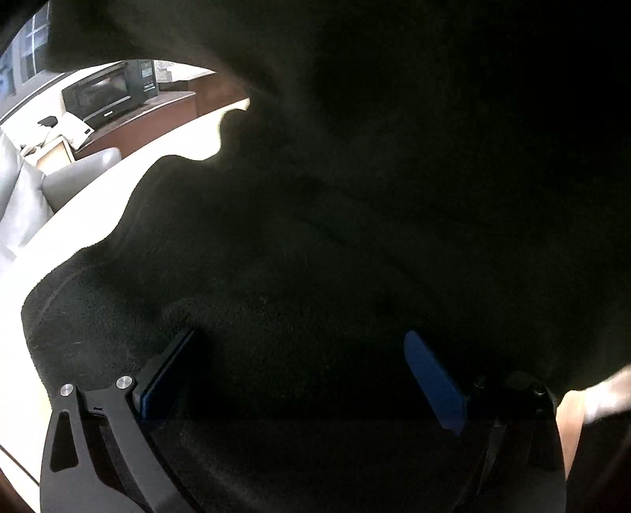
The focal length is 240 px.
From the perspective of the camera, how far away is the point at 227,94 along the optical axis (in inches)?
48.67

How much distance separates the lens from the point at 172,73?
90.9cm

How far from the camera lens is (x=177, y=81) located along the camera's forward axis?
38.36 inches

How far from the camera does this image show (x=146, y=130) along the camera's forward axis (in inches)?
33.74

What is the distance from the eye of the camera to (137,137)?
0.837 m

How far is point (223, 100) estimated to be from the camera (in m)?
1.242

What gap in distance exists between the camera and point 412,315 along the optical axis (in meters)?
0.120

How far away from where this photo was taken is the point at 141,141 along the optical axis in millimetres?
865
